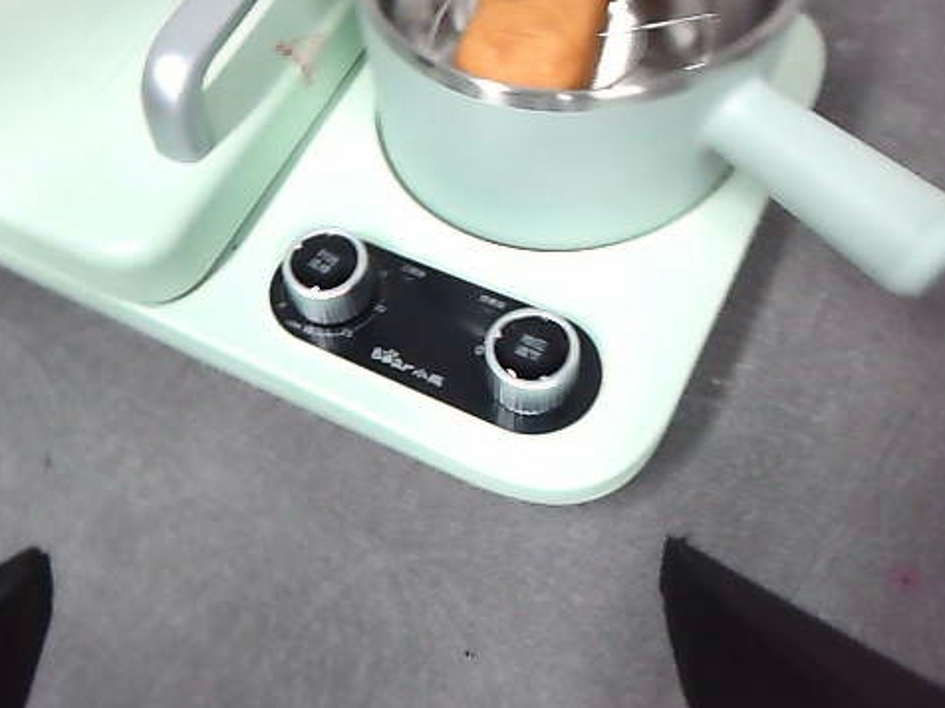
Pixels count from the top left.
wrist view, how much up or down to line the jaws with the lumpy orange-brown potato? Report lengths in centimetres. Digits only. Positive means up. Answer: 6.5
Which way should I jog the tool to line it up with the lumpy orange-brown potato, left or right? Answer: right
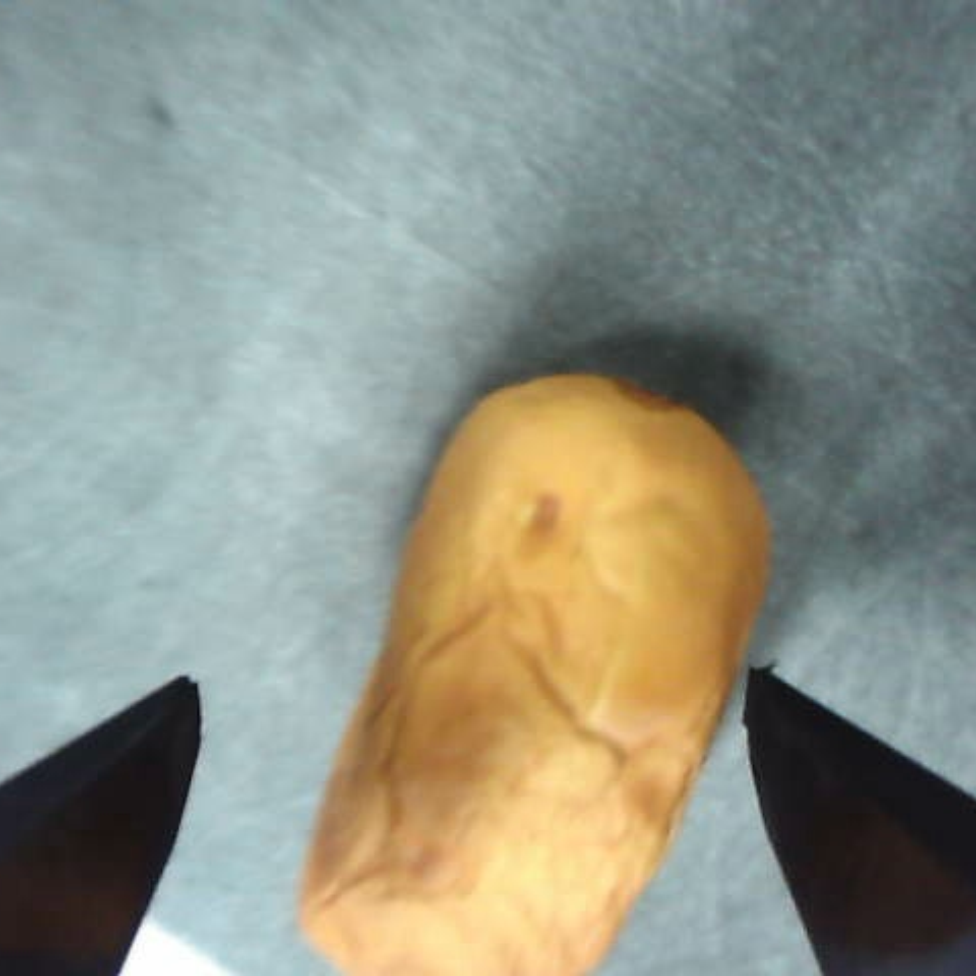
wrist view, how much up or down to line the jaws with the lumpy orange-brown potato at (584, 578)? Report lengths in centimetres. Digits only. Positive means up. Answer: 2.2
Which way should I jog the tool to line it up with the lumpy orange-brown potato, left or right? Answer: right
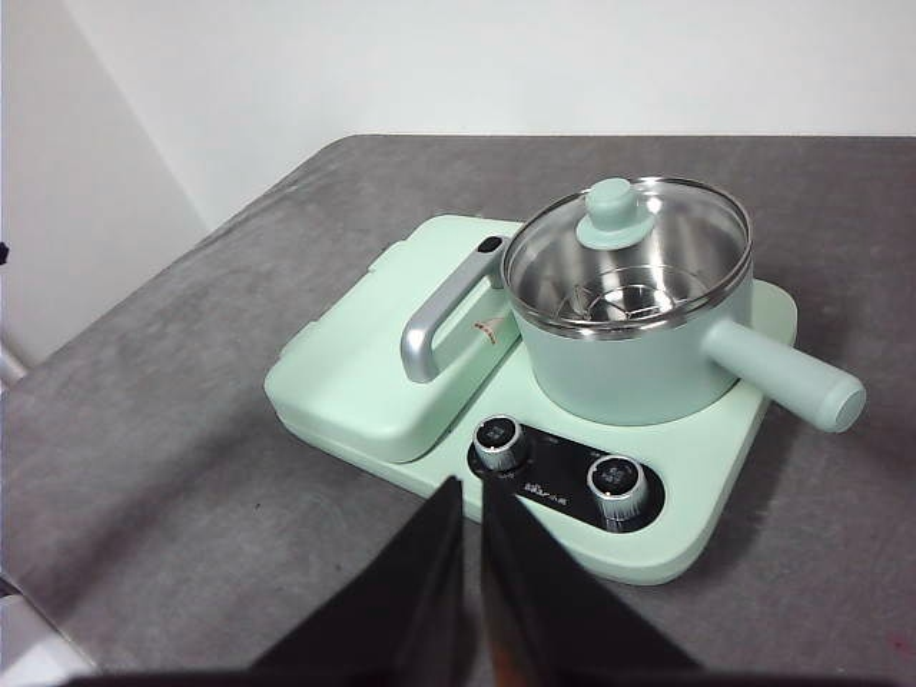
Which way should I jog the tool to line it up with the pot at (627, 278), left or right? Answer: right
